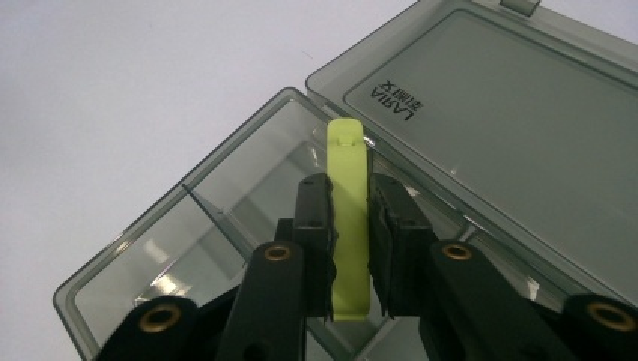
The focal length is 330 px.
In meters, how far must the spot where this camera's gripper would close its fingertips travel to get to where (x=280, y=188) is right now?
0.068

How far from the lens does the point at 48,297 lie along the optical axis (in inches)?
6.74

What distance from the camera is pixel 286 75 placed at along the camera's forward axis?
0.206 metres

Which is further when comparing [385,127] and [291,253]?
[385,127]

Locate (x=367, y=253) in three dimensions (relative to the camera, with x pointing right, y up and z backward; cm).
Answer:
(1.4, -2.0, -8.9)

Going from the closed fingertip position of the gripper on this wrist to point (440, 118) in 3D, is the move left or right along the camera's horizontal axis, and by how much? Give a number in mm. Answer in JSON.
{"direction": "right", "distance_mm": 54}

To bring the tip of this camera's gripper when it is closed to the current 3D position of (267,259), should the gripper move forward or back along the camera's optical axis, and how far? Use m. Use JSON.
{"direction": "back", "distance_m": 0.045}

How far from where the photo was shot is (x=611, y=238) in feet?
0.448

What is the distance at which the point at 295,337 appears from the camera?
4.7 centimetres

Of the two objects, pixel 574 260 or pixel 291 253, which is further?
pixel 574 260

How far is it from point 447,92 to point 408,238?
128mm

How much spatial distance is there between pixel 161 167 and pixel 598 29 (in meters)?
0.255

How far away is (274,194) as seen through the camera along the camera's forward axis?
173 millimetres

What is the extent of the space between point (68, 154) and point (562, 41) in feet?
0.991

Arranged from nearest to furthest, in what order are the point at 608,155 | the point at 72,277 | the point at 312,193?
the point at 312,193 → the point at 72,277 → the point at 608,155

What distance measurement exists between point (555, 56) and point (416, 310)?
0.175m

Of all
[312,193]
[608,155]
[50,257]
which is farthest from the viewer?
[50,257]

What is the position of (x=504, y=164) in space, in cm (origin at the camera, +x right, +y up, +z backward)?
(8.9, 0.8, -15.4)

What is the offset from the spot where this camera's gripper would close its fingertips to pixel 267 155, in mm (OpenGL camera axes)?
(-35, 21, -53)

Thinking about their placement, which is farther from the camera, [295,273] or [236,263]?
[236,263]

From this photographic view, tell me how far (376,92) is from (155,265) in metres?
0.141

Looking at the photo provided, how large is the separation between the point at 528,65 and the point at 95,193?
0.844 ft

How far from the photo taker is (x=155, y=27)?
24.7 centimetres

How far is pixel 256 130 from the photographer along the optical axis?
0.478 ft

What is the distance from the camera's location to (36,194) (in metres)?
0.200

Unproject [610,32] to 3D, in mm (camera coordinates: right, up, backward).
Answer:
(162, 83, -180)

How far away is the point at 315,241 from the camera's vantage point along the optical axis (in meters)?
0.073
